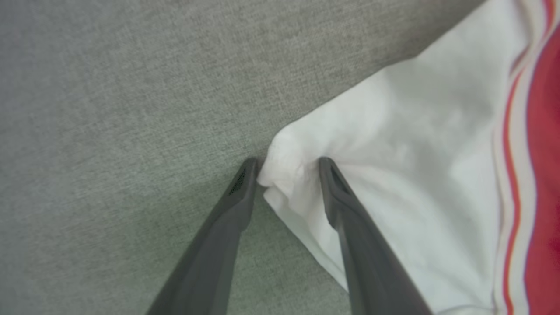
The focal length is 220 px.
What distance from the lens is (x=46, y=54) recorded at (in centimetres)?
8.6

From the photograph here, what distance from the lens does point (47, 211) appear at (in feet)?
0.319
